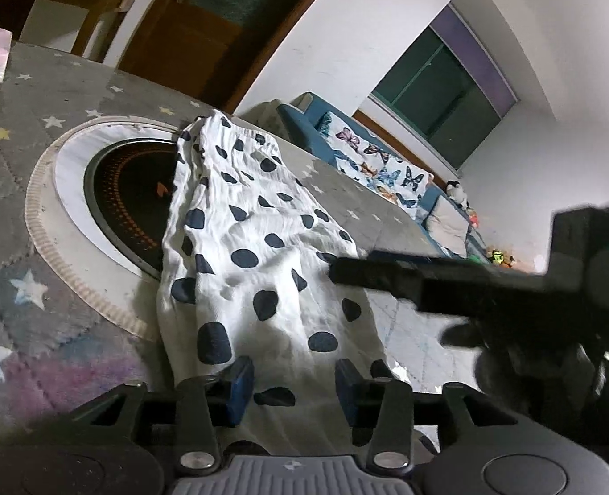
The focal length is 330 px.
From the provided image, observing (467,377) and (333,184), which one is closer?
(467,377)

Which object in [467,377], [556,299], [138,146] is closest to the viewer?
[556,299]

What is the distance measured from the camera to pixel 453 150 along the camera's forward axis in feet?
11.76

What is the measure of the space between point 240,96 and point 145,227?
6.779ft

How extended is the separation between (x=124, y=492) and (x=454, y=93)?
152.84 inches

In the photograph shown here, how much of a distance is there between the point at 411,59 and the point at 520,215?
6.296 ft

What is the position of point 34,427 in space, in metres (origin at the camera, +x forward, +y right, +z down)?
(0.080, -0.103, 0.065)

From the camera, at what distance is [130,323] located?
148 millimetres

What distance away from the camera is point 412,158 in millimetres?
3148

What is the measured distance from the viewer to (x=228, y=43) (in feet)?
6.33

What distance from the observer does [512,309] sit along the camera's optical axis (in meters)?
0.15

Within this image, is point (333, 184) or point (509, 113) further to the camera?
point (509, 113)

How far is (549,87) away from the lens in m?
2.44

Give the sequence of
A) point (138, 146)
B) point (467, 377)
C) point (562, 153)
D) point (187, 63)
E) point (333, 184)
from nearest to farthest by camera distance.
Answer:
point (138, 146) → point (467, 377) → point (333, 184) → point (187, 63) → point (562, 153)

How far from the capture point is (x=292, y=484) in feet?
0.16

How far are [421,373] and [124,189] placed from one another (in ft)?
1.00

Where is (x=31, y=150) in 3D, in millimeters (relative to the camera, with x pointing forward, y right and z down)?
(185, -209, -84)

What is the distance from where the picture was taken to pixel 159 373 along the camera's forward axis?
138 millimetres

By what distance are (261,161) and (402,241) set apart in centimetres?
31.9

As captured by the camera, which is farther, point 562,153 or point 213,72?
point 562,153

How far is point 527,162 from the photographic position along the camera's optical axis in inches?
118.26

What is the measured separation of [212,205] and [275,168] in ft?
0.55

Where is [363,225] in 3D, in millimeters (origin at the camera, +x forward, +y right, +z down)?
(510, 91, -35)
